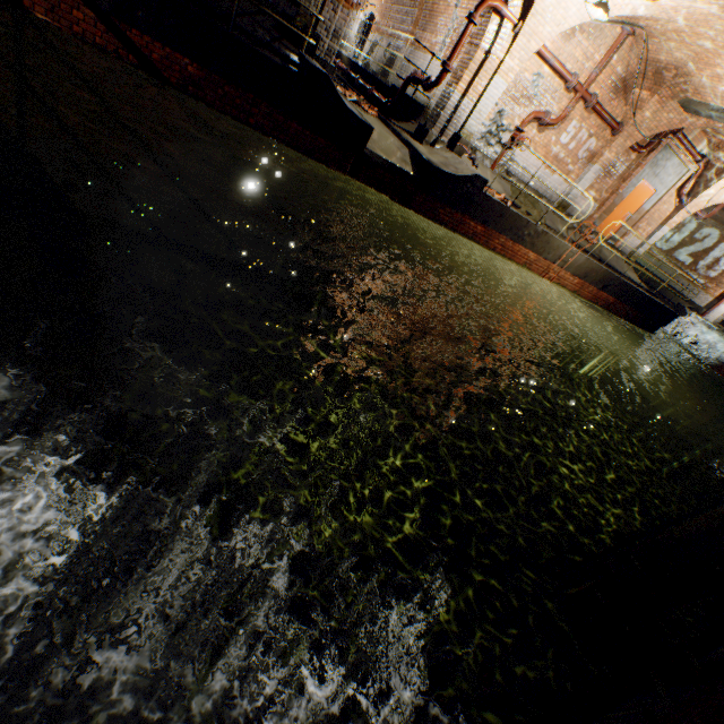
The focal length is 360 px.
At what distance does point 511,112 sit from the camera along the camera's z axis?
10.4m

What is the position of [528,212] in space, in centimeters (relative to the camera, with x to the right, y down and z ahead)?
(524, -471, 1138)

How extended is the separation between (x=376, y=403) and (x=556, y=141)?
9.96m

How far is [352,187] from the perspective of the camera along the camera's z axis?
883cm

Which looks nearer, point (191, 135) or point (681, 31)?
point (191, 135)

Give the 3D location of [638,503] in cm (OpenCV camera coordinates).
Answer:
(1000, 514, 1309)

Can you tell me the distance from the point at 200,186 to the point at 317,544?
25.1 ft

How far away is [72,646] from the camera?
3.92 meters

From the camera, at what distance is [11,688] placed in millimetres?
3518

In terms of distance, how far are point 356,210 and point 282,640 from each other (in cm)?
885

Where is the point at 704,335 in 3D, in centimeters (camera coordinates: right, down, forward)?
(1845, -143, 1952)

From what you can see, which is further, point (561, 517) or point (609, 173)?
point (609, 173)

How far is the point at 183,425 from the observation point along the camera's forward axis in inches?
258

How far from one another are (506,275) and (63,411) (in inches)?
465

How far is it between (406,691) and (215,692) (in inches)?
98.7

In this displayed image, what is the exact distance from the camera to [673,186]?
13.5 metres

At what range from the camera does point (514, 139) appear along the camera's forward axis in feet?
35.1

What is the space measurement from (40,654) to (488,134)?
1391 cm

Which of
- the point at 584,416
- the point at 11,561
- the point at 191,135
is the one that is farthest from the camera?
the point at 584,416

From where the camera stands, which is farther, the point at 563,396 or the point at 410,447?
the point at 563,396

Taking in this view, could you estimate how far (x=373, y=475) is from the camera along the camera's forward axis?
8.07 metres

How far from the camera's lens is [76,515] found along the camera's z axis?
4.96 m

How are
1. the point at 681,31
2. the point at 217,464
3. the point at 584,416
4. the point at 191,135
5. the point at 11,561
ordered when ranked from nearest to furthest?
the point at 11,561, the point at 217,464, the point at 191,135, the point at 681,31, the point at 584,416
